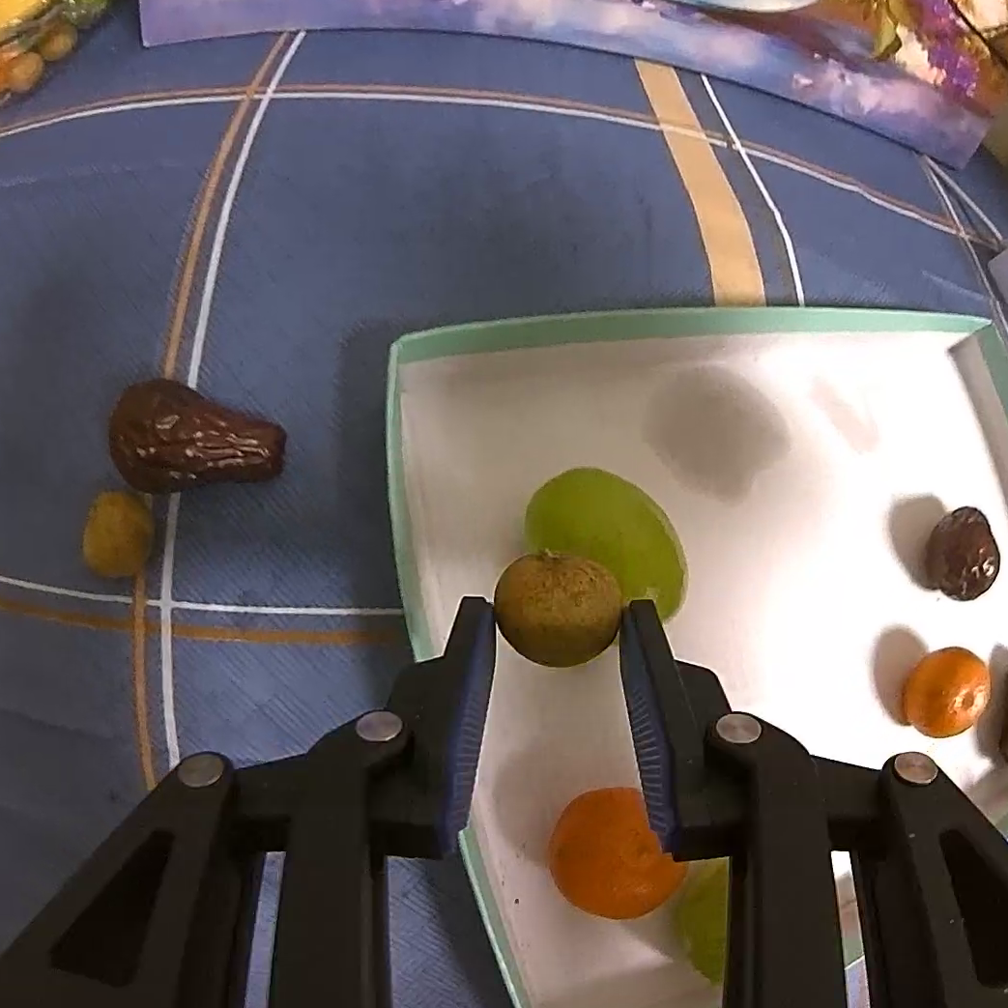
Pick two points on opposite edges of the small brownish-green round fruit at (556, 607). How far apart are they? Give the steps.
Real span ≈ 2.3 cm
Edges: (542, 665), (570, 555)
Apparent span = √((570 - 542)² + (665 - 555)²) = 114 px
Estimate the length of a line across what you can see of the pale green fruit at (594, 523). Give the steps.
Real span ≈ 4.5 cm
Edges: (534, 492), (687, 572)
Apparent span = √((687 - 534)² + (572 - 492)²) = 173 px
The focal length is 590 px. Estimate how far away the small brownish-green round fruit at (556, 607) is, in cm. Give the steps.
Distance = focal length · real span / apparent span = 590 · 2.3 / 114 = 11.9 cm
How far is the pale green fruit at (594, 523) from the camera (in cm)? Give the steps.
Distance = focal length · real span / apparent span = 590 · 4.5 / 173 = 15.3 cm
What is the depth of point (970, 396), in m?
0.25
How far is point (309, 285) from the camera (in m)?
0.18
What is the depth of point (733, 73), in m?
0.29
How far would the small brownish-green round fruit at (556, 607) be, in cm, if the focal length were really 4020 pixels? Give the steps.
Distance = focal length · real span / apparent span = 4020 · 2.3 / 114 = 81.1 cm
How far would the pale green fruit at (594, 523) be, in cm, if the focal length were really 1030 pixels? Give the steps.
Distance = focal length · real span / apparent span = 1030 · 4.5 / 173 = 26.8 cm
